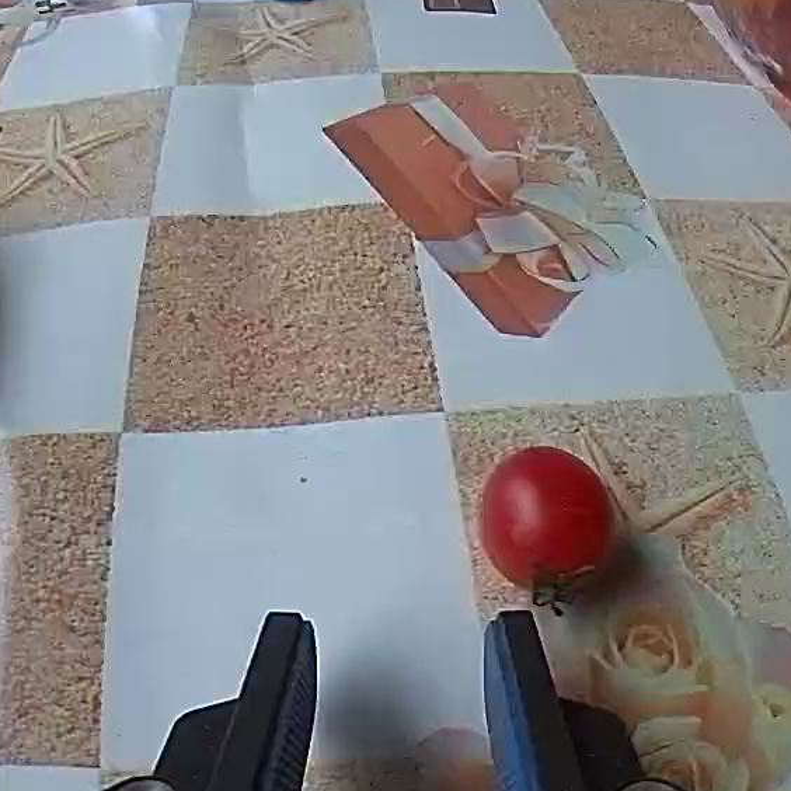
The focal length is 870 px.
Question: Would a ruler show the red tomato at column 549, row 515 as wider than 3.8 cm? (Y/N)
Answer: N

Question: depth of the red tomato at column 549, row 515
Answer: about 0.132 m

